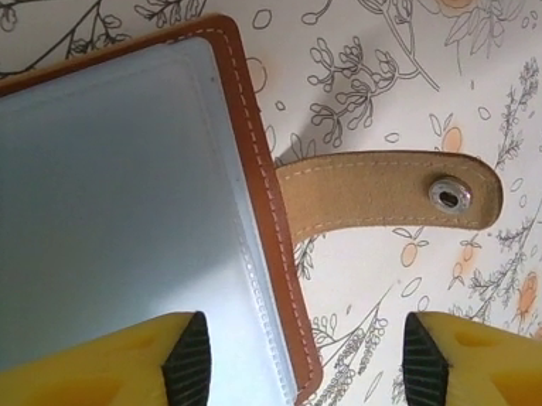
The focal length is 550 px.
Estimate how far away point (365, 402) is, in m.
0.176
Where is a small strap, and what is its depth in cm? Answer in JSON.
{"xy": [334, 191], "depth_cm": 14.1}
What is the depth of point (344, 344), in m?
0.165
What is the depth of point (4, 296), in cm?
8.8
